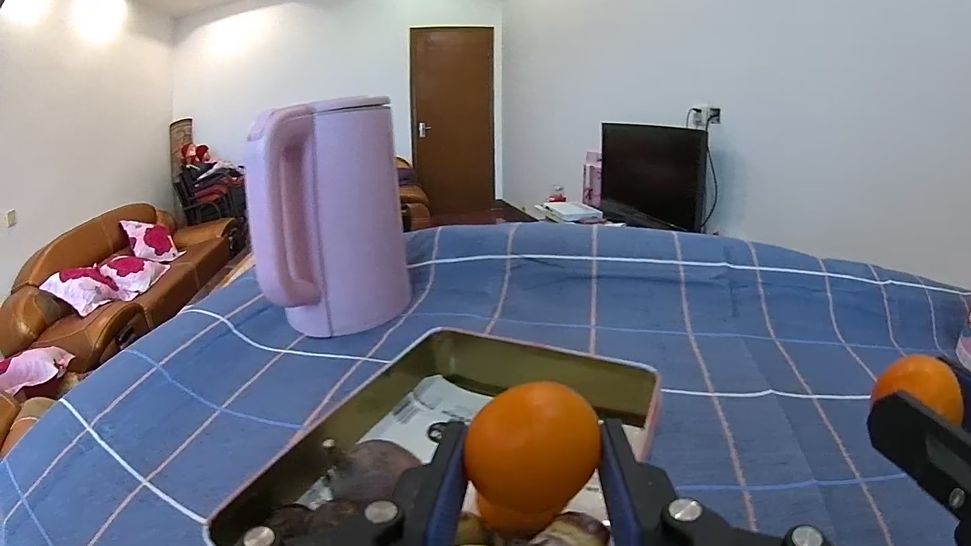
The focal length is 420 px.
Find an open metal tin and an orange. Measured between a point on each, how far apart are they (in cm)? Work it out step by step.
Open metal tin: at (615, 370), depth ≈ 23.5 cm
Orange: at (532, 452), depth ≈ 9.8 cm
Difference in the image plane ≈ 4.8 cm
Depth difference = 23.5 - 9.8 = 13.7 cm
Distance = √(difference in the image plane² + depth difference²) = √(4.8² + 13.7²) = 14.5 cm
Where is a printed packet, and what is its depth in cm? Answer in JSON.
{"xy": [435, 405], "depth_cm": 26.6}
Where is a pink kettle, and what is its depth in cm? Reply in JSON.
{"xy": [326, 216], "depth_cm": 31.2}
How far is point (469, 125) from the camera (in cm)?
396.6
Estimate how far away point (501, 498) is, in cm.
9.9
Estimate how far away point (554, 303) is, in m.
0.404
